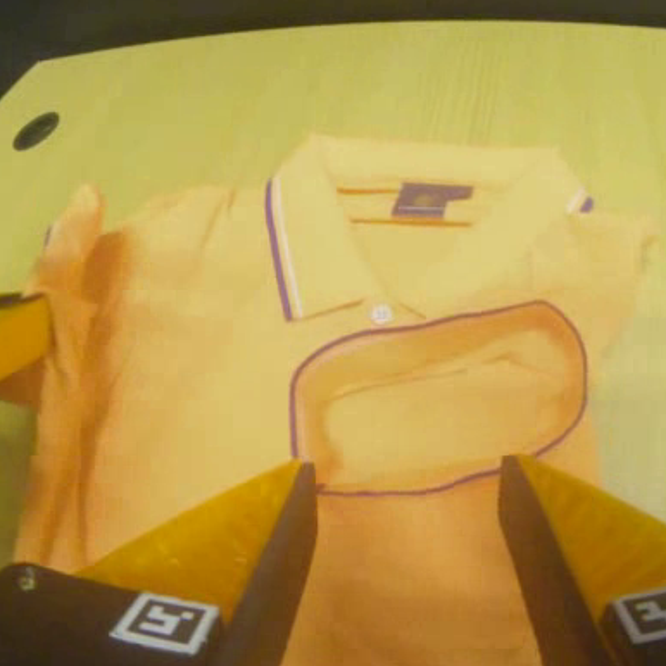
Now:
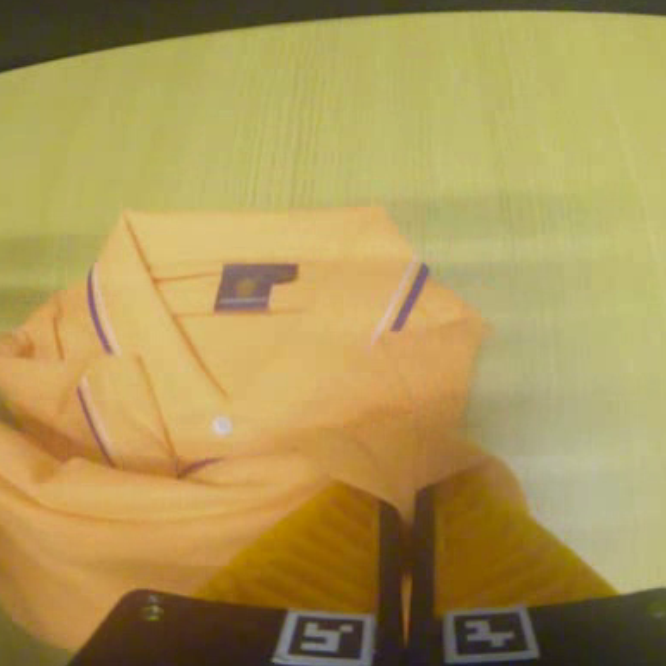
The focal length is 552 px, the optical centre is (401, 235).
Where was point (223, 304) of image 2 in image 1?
[400, 212]
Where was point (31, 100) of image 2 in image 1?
[220, 57]
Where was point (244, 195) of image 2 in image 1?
[427, 137]
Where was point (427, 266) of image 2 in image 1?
[593, 200]
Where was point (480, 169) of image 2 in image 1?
[643, 138]
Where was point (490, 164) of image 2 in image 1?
[652, 135]
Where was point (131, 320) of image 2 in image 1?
[304, 217]
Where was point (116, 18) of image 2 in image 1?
out of view
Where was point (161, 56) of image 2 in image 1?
[352, 34]
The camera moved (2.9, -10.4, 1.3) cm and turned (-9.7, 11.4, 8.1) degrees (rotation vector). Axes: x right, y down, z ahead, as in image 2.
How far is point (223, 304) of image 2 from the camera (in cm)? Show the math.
Same point in image 1: (400, 212)
Lens distortion: too large to triangulate
Depth by eye ~ 29.0 cm
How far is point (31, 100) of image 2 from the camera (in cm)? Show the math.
Same point in image 1: (220, 57)
Lens distortion: too large to triangulate
Depth by eye ~ 39.5 cm
